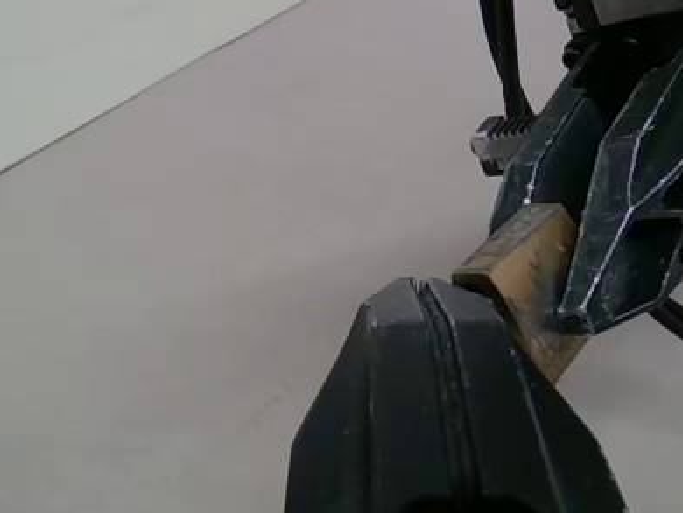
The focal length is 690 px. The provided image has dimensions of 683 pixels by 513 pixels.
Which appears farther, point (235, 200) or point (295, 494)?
point (235, 200)

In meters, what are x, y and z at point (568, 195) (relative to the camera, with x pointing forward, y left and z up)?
(0.117, -0.039, 0.010)

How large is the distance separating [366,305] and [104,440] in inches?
6.36

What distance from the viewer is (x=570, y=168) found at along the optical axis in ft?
0.395

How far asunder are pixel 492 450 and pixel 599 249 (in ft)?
0.157

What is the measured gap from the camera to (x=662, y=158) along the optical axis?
0.101 meters

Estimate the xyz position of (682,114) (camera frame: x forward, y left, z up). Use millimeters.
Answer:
(105, -53, 22)

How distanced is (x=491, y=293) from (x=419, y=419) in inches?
1.33

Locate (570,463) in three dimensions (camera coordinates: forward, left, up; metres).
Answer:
(0.061, -0.021, -0.019)

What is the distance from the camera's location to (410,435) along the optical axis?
0.205 ft

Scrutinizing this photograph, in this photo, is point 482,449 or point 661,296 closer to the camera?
point 482,449

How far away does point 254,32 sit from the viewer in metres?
0.492

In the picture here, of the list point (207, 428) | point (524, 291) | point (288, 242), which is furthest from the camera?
point (288, 242)

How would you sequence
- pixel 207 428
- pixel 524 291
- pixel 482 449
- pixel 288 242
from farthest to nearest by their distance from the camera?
pixel 288 242
pixel 207 428
pixel 524 291
pixel 482 449

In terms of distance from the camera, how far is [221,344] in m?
0.256

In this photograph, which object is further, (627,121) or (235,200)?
(235,200)

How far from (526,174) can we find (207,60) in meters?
0.369

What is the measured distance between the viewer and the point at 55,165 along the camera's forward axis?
1.105 feet

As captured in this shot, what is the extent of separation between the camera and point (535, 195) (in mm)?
114

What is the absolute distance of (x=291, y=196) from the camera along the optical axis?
334 mm

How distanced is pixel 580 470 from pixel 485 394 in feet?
0.036

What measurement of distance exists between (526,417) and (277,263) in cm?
23.3

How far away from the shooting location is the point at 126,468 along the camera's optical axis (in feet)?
0.695
